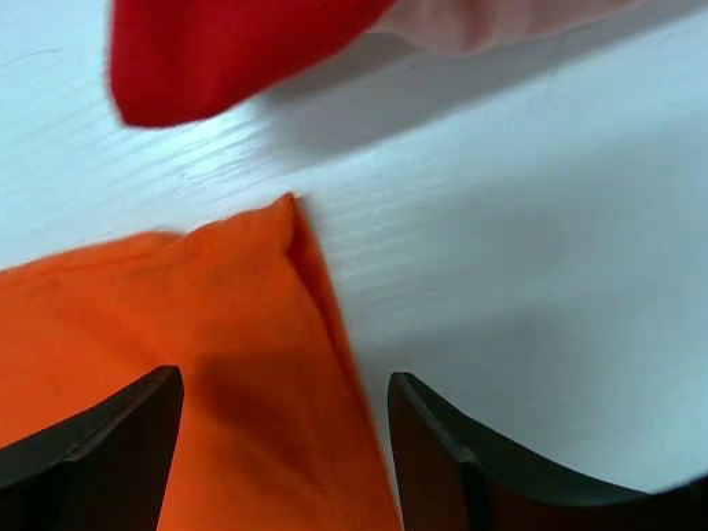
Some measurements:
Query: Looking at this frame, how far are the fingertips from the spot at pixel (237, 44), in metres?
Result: ~0.090 metres
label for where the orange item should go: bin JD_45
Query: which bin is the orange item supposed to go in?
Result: bin JD_45
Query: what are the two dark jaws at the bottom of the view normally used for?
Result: gripping and picking things up
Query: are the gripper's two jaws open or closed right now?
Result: open
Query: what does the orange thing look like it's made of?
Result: it looks like it's made of soft woven fabric.
